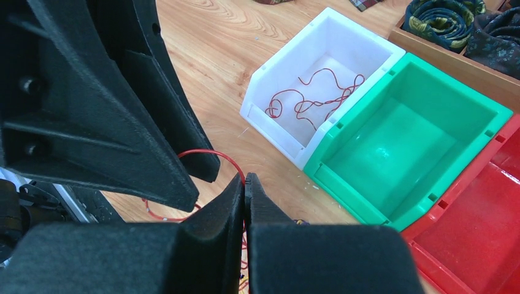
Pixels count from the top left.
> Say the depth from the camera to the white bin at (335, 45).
About 381 millimetres
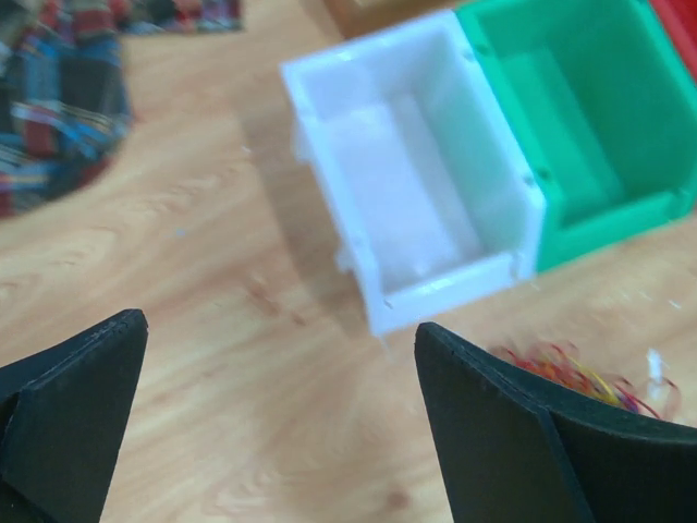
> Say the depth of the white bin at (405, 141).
About 369 millimetres
